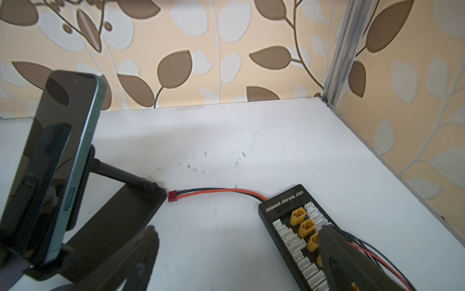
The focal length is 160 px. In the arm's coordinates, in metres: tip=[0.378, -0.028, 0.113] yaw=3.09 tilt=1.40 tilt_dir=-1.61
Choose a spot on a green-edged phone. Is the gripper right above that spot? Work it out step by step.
Green-edged phone: pixel (50, 164)
Spot straight below the gripper: below the picture
Offset right in the picture: about -0.153 m
Offset up in the picture: about 0.049 m
Picture right, in the arm's axes = (cos(yaw), sin(yaw)) = (cos(3.09), sin(3.09)) = (-0.999, 0.052)
Picture up, in the arm's axes = (-sin(yaw), cos(yaw)) = (-0.052, -0.999)
Move = offset right * picture right + offset up * picture up = -0.153 * (-0.999, 0.052) + 0.049 * (-0.052, -0.999) = (0.150, -0.057) m
Goal = tip + move = (0.378, -0.028) + (0.150, -0.057) = (0.528, -0.085) m
Length of the move = sqrt(0.150^2 + (-0.057)^2) = 0.160 m
Lined up (within 0.02 m)? 0.160 >= 0.02, so no
